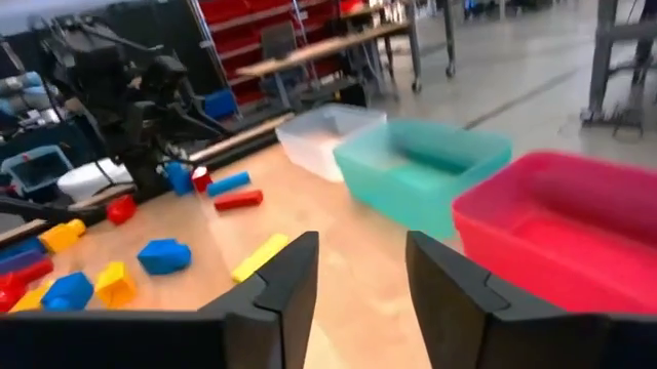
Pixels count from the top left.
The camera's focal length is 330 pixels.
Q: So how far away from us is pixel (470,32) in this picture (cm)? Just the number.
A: 518.6
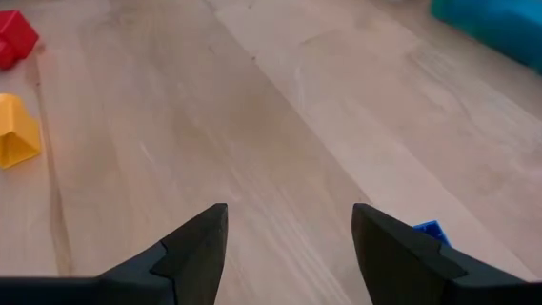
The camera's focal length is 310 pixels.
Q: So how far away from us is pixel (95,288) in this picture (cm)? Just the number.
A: 3.5
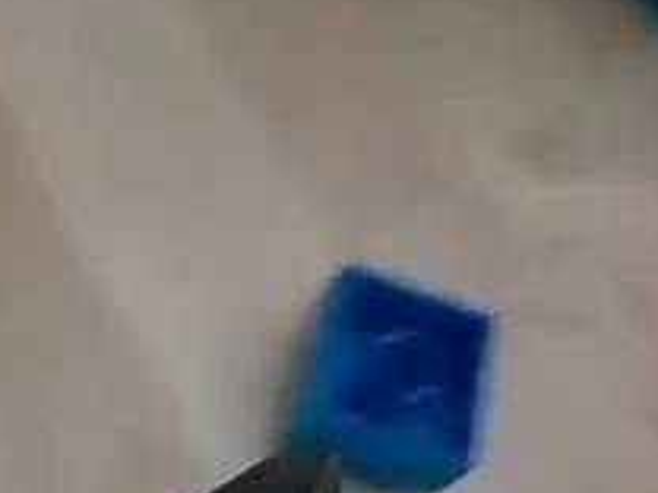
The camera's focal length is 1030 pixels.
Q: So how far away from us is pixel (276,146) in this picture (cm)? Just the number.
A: 22.5
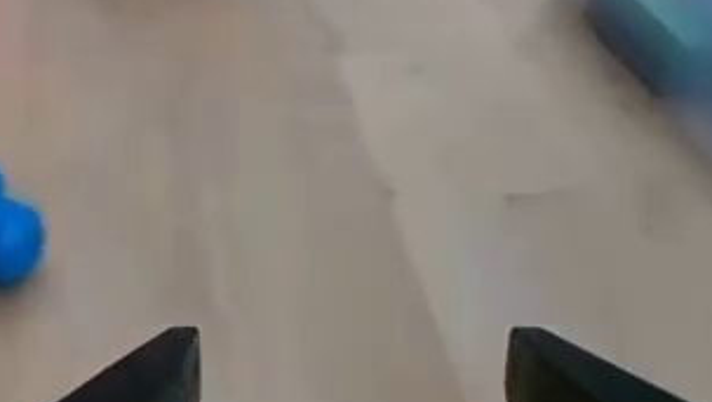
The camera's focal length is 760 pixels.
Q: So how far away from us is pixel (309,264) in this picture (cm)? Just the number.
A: 27.8
